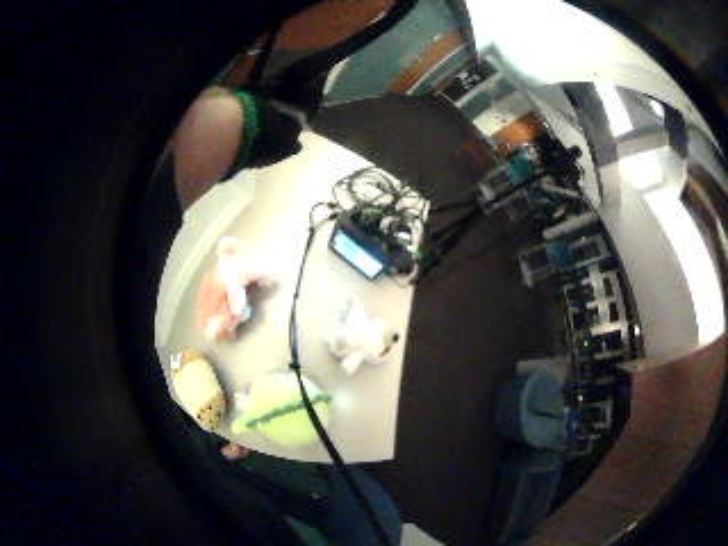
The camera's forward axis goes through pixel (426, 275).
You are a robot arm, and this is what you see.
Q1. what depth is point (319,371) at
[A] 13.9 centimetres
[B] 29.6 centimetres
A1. B

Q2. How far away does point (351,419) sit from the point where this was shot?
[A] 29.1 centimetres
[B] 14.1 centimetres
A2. A

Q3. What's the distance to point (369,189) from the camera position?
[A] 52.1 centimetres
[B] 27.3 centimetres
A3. A

